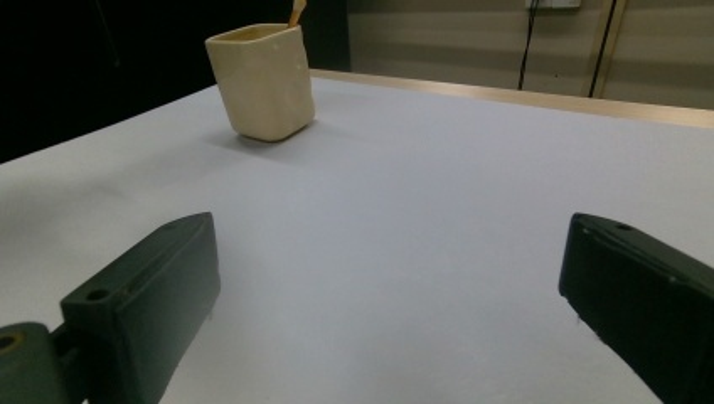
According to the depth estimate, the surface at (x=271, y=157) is 38.6 centimeters from the camera.
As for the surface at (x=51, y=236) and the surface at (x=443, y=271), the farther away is the surface at (x=51, y=236).
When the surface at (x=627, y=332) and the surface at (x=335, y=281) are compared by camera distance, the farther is the surface at (x=335, y=281).
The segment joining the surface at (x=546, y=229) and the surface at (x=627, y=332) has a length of 18.9 centimeters.
